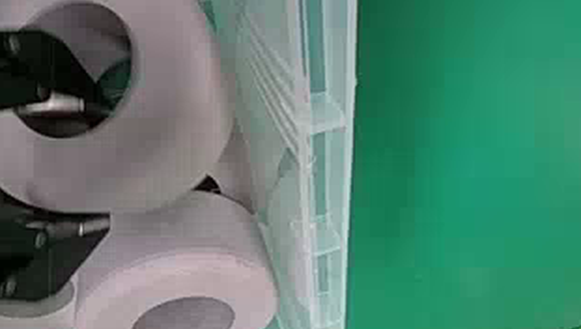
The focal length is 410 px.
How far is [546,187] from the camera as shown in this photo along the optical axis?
1.350 feet

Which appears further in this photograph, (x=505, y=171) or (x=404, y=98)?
(x=505, y=171)

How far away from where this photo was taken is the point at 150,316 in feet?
0.678

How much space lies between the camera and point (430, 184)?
1.167 ft

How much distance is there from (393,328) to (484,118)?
1.005 ft

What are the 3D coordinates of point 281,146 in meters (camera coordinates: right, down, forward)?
(-0.003, -0.005, 0.119)

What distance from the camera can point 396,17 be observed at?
0.248 metres

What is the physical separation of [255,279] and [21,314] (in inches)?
6.10

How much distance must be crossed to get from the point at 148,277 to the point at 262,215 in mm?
63

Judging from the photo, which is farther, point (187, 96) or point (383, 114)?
point (383, 114)

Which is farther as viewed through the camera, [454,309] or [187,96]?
[454,309]

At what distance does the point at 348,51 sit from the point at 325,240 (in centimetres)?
6.2

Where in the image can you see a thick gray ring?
(174, 139)

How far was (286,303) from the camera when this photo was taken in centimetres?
20.3

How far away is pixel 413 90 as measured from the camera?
28.7 cm

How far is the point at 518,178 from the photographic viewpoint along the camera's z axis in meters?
0.387

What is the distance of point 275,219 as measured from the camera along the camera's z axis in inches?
6.66

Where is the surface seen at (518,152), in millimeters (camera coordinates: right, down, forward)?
(202, -11, 363)
